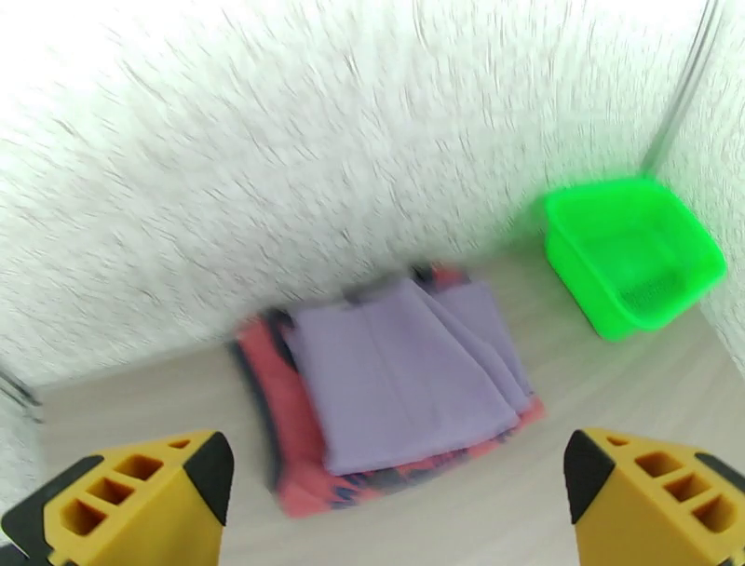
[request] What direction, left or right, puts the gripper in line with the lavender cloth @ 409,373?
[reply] right
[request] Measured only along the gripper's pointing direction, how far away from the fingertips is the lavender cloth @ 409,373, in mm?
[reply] 251
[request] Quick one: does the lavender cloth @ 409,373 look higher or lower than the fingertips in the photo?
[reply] higher
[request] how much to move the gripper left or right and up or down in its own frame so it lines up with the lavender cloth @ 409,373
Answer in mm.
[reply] 24 to the right; 191 down
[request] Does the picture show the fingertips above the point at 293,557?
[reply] yes
